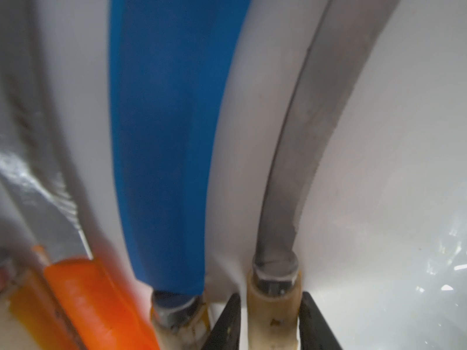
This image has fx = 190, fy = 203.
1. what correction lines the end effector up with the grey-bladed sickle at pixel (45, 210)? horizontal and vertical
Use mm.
left 64 mm, then up 55 mm
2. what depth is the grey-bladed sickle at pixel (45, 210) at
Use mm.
59 mm
